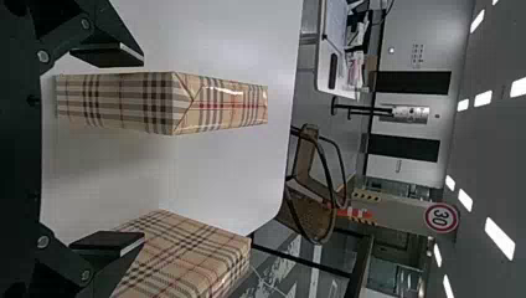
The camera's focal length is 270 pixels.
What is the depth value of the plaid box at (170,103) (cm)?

Approximately 12.8 centimetres.

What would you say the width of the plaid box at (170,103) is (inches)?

Approximately 1.2 inches.

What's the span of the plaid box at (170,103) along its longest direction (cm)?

Approximately 13.9 centimetres.

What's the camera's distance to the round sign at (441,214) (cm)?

Approximately 401.8 centimetres.

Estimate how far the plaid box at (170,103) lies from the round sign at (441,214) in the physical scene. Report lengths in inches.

Approximately 189.8 inches.

